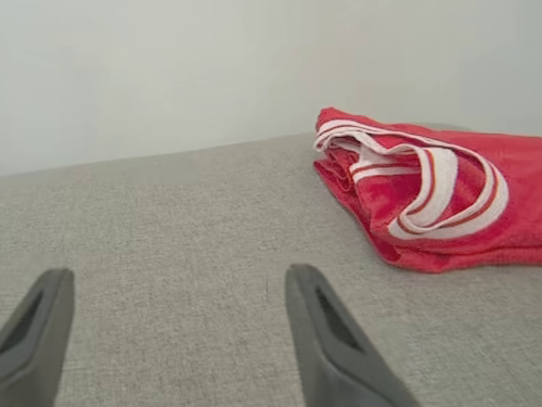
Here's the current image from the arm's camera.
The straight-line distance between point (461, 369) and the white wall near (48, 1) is 50.9 centimetres.
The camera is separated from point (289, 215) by 32.9 centimetres.
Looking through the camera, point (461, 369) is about 22.3 centimetres away.
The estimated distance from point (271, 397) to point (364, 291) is 8.1 centimetres.
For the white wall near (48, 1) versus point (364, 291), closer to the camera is point (364, 291).
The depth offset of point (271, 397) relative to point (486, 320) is -4.6 centimetres.
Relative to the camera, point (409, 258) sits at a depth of 27.5 centimetres.
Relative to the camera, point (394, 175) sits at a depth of 31.9 centimetres.
